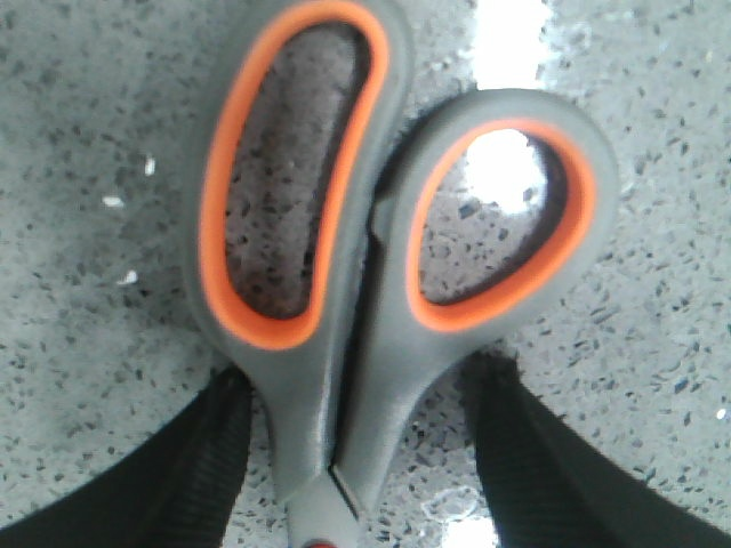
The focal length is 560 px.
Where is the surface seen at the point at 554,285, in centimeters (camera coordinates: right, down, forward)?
(3.6, 0.7, 10.7)

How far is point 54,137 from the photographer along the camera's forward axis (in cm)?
11.0

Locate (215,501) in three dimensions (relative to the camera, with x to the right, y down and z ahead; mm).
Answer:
(-24, 40, 91)

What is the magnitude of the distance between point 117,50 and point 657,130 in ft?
0.340

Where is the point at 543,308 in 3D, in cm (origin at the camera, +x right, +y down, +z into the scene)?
(3.4, 1.1, 10.8)

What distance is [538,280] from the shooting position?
107 mm

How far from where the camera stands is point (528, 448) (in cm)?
8.8

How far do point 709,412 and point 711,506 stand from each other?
25 mm

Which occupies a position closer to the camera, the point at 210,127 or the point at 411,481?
the point at 210,127

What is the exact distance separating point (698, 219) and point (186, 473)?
0.105m

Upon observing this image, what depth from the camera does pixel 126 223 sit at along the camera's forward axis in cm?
11.4

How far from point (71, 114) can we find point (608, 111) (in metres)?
0.103

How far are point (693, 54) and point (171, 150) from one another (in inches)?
3.97

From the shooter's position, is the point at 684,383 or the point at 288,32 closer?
the point at 288,32

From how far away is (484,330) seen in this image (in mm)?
108

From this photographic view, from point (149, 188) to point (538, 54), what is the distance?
0.261 feet

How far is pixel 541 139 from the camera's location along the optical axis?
0.360 feet

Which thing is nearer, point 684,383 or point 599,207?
point 599,207

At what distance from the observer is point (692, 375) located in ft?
0.404

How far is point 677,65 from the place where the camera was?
0.107 meters

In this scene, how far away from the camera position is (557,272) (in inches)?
4.19
